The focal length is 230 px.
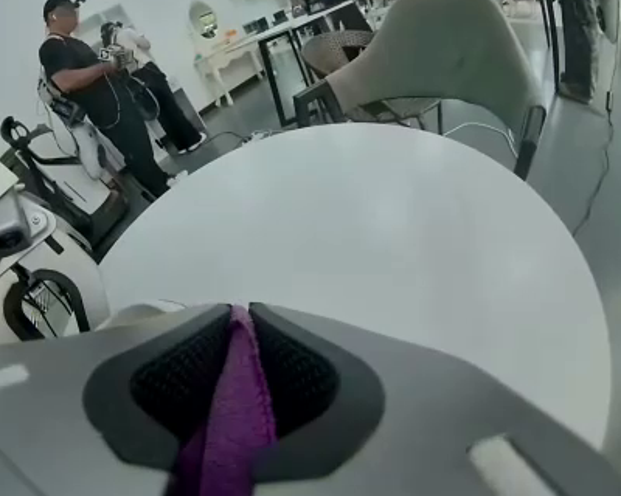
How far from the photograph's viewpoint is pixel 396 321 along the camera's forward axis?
15.0 centimetres

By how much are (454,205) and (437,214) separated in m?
0.016

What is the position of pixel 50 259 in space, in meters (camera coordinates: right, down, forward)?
(-0.176, 0.021, 0.104)

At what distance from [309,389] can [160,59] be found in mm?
3395

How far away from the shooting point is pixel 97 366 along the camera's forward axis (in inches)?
1.87

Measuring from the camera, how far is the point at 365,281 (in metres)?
0.168

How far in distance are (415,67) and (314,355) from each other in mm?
647

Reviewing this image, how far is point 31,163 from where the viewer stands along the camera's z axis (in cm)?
79.3

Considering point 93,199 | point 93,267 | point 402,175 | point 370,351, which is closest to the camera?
point 370,351

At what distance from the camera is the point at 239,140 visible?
1.873 metres

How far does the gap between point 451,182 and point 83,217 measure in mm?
1906

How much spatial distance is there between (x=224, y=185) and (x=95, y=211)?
184.0 cm

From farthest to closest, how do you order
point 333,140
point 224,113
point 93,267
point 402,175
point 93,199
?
point 224,113 > point 93,199 > point 333,140 > point 402,175 > point 93,267

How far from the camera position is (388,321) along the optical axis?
151 millimetres

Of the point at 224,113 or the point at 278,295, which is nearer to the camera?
the point at 278,295

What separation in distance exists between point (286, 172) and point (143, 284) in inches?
8.12

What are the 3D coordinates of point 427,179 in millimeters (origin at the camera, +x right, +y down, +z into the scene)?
(99, -52, 189)

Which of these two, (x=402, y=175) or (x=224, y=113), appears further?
(x=224, y=113)

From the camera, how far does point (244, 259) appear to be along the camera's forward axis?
20.8 centimetres

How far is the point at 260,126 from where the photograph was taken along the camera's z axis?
6.288 feet

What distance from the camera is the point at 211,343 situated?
95 millimetres

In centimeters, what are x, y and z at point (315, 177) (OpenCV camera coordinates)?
(0.7, -7.0, 23.1)

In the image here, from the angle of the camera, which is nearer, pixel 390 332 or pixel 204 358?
pixel 204 358
